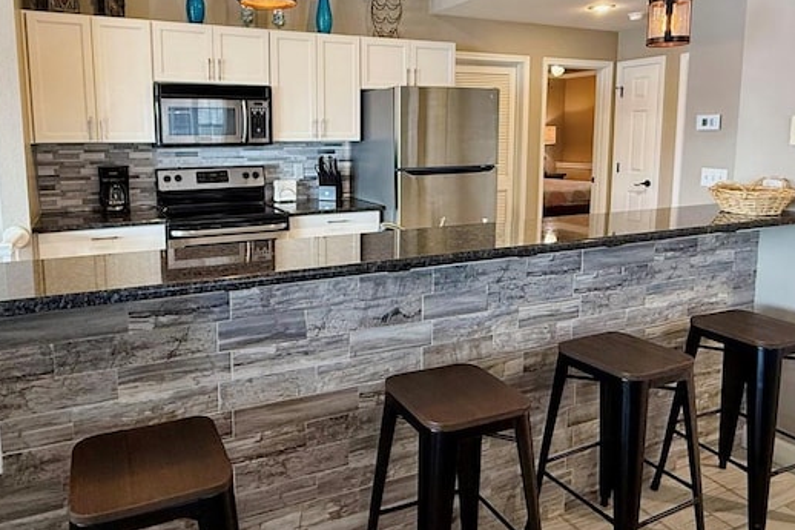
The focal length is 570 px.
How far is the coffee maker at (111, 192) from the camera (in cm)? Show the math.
Edges: (113, 165), (114, 213)
Actual size ≈ 30.0 cm
Size in pixels = √((114 - 113)² + (213 - 165)²) = 48 px
Distance from the camera = focal length × actual size / size in pixels = 570 × 30.0 / 48 = 356.2 cm
